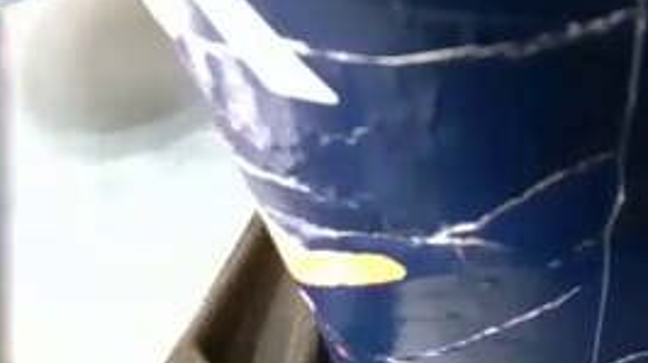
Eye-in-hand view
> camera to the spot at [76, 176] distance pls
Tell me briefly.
The spot at [76, 176] sits 234 mm from the camera.
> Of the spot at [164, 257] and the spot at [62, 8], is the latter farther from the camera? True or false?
True
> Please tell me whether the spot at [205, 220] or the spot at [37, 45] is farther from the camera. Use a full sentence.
Of the spot at [205, 220] and the spot at [37, 45], the one with the larger depth is the spot at [37, 45].
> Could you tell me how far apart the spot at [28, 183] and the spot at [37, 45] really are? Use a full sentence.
Taking depth into account, the spot at [28, 183] and the spot at [37, 45] are 54 mm apart.
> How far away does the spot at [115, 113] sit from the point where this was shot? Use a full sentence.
The spot at [115, 113] has a depth from the camera of 243 mm.
